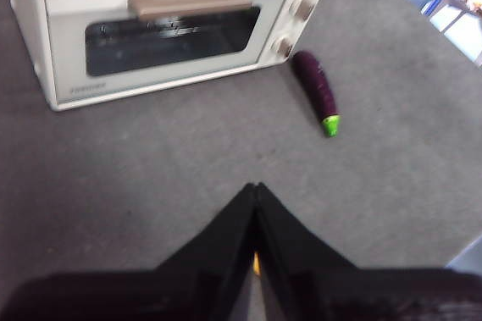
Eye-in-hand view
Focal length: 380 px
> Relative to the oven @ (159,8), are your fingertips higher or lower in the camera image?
lower
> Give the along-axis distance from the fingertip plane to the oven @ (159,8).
0.28 m
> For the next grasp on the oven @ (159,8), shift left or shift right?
left
